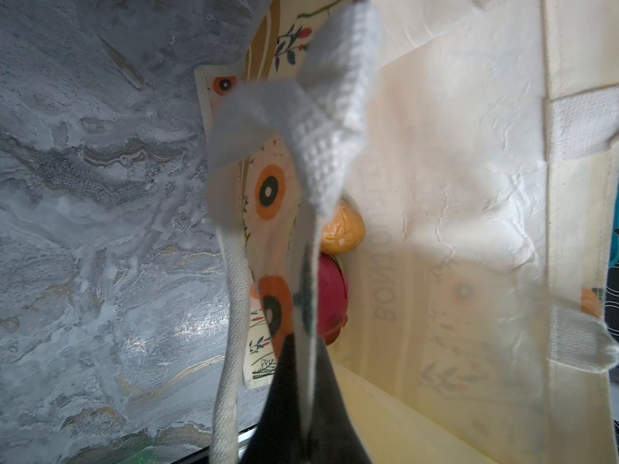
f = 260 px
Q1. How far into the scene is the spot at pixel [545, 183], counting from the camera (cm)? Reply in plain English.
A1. The spot at pixel [545, 183] is at a depth of 18.8 cm.

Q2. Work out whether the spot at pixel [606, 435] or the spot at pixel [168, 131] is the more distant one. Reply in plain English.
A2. Seen from the camera, of the spot at pixel [606, 435] and the spot at pixel [168, 131] the further one is the spot at pixel [168, 131].

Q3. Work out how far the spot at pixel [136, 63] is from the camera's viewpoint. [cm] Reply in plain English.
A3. Along the camera's viewing axis, the spot at pixel [136, 63] is 25.8 cm out.

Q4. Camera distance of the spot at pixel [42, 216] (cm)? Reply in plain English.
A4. From where the picture was taken, the spot at pixel [42, 216] is about 24.0 cm away.

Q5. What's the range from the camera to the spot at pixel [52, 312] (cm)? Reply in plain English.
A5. From where the picture was taken, the spot at pixel [52, 312] is about 25.1 cm away.

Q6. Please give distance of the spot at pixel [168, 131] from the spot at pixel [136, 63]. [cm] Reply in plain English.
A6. The 3D distance between the spot at pixel [168, 131] and the spot at pixel [136, 63] comes to 6.7 cm.

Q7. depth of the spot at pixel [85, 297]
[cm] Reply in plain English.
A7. In camera coordinates, the spot at pixel [85, 297] has a depth of 26.1 cm.

